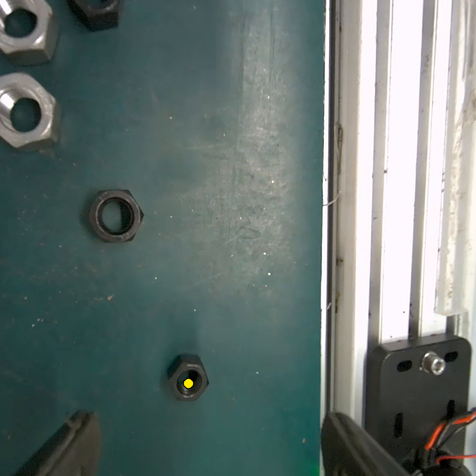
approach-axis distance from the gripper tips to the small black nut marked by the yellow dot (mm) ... 46
